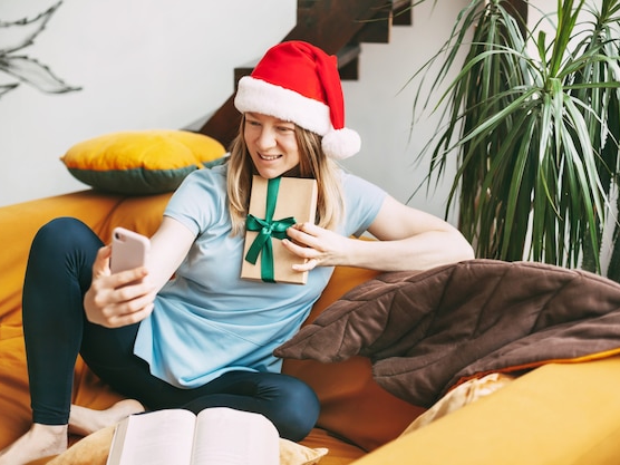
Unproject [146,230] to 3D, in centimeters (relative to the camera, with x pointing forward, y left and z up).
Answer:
(217, 46, 1)

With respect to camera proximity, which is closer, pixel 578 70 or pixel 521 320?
pixel 521 320

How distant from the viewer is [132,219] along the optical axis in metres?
2.20

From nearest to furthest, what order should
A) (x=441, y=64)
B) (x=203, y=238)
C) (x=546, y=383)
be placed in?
1. (x=546, y=383)
2. (x=203, y=238)
3. (x=441, y=64)

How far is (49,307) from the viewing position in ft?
4.78

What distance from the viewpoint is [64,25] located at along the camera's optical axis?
2.92 metres

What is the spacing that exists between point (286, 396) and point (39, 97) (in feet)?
6.46

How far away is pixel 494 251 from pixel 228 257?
26.2 inches

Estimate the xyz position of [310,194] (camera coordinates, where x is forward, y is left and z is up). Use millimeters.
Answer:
(1554, -1, 77)

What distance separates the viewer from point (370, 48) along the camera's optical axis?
9.52 feet

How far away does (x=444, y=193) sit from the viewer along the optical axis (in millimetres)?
2819

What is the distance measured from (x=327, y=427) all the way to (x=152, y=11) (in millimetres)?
2049

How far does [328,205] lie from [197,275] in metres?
0.31

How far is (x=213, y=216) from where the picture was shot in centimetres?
157

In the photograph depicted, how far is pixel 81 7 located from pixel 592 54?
2043 millimetres

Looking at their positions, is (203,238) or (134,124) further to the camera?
(134,124)

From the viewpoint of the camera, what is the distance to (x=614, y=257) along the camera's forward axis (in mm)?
1992

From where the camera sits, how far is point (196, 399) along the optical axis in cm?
148

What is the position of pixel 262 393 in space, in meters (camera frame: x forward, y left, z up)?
(1.49, 0.09, -0.31)

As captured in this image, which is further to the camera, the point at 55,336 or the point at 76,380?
the point at 76,380

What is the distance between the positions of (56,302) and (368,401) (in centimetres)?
63

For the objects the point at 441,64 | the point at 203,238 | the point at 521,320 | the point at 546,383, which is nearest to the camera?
the point at 546,383

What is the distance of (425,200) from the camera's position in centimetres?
281
